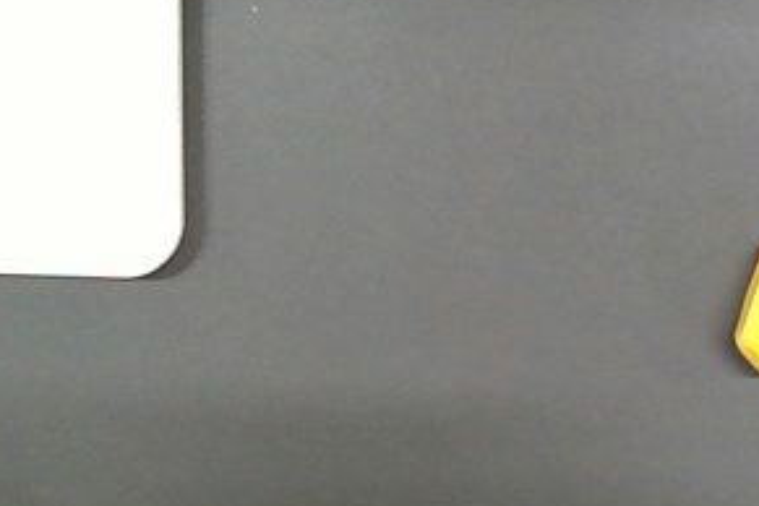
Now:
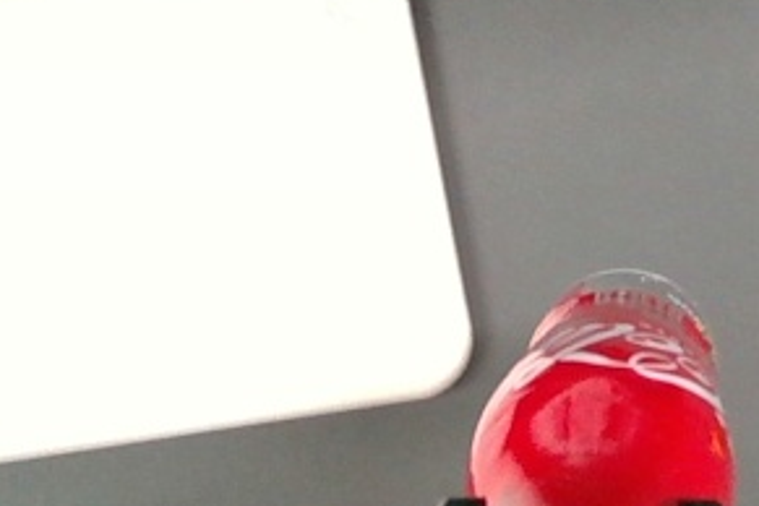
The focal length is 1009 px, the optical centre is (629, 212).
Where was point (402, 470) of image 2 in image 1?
[105, 343]
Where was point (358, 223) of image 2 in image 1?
[104, 111]
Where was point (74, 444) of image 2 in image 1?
out of view
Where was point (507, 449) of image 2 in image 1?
moved
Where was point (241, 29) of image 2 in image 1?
out of view
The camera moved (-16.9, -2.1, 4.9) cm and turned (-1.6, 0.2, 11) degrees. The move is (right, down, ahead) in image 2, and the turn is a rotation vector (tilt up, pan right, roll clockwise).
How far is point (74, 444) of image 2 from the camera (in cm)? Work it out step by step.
In image 1: out of view, so can't triangulate
Depth by eye ≈ 53.5 cm
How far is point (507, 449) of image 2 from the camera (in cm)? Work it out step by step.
In image 1: it moved, so can't triangulate
Depth by eye ≈ 16.0 cm
